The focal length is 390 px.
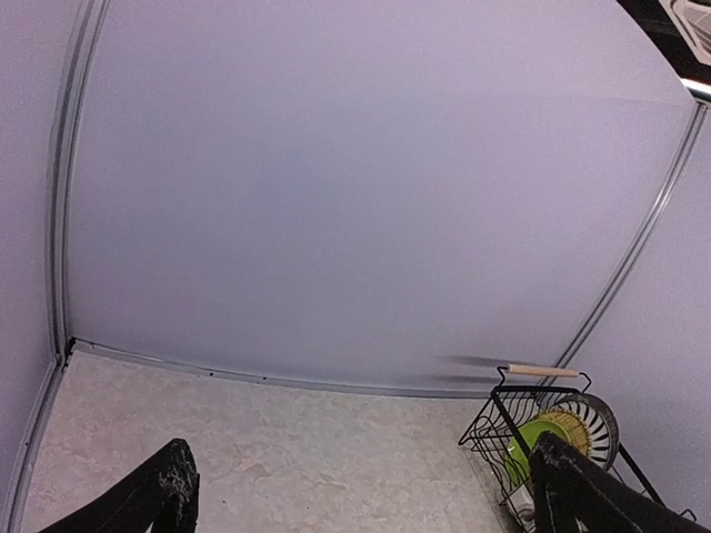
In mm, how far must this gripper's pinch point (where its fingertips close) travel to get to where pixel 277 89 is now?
500

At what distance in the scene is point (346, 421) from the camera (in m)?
0.695

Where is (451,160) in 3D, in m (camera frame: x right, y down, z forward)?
(0.153, -0.173, 0.607)

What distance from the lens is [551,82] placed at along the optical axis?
57.4cm

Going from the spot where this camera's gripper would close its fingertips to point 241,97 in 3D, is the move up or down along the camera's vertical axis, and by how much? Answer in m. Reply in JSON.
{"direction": "up", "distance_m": 0.279}

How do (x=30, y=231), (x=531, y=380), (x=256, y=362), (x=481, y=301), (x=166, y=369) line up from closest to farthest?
(x=30, y=231) < (x=166, y=369) < (x=256, y=362) < (x=481, y=301) < (x=531, y=380)

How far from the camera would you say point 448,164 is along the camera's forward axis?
1.998ft

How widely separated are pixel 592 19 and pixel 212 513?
3.294ft

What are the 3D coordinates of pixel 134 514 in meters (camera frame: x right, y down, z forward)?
(-0.047, 0.052, 0.062)

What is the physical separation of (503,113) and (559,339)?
25.43 inches

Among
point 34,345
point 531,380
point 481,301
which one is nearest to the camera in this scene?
point 34,345

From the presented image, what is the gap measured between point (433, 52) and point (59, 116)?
0.529m

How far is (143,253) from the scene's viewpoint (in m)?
0.548

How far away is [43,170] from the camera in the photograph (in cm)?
39.0

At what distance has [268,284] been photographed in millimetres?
635

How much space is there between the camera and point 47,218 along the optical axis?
437mm

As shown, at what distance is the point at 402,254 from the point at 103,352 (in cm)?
56.8

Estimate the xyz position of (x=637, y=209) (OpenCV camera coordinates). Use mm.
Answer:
(692, -144, 792)

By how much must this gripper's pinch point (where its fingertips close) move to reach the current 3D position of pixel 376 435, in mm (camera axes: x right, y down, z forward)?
(35, 263, 592)

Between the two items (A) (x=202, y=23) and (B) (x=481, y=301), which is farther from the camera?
(B) (x=481, y=301)

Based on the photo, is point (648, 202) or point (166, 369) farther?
point (648, 202)

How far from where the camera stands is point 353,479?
58.0cm

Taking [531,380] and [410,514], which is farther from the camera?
[531,380]

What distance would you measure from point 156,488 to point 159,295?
0.589 metres

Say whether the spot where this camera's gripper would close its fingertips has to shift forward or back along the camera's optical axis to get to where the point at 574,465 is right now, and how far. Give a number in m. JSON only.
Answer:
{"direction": "back", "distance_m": 0.023}

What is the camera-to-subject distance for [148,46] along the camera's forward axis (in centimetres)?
40.3

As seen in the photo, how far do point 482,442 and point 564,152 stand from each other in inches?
24.45
